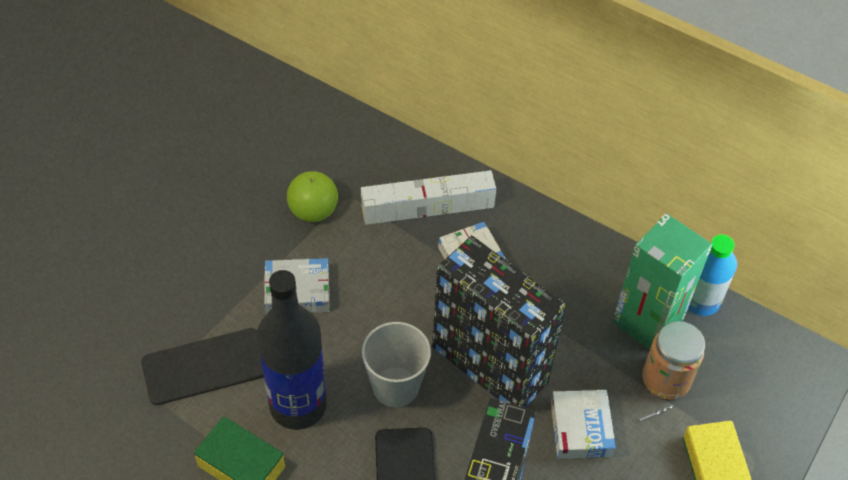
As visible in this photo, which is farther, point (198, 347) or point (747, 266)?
point (747, 266)

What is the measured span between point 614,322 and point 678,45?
0.40m

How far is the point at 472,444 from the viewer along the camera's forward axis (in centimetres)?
160.5

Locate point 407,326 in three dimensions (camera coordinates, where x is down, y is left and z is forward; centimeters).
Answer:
(11.2, 2.1, 159.5)

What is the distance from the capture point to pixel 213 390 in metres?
1.64

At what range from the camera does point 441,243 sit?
1757 mm

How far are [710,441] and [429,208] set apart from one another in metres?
0.52

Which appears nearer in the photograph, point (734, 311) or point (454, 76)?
point (734, 311)

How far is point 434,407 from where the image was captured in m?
1.64

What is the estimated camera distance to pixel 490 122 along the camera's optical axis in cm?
210.7

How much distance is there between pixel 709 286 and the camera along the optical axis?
1666mm

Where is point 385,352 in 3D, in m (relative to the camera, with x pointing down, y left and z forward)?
(0.149, 0.051, 1.633)

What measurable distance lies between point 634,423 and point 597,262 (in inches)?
10.13

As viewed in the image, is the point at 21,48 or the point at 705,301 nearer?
the point at 705,301

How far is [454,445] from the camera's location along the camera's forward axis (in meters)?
1.60

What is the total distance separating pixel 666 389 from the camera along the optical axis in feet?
5.33

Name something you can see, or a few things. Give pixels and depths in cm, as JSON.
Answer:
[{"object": "jar", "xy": [673, 360], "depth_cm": 156.8}, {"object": "box", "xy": [428, 197], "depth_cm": 177.4}]

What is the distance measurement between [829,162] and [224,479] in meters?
0.94
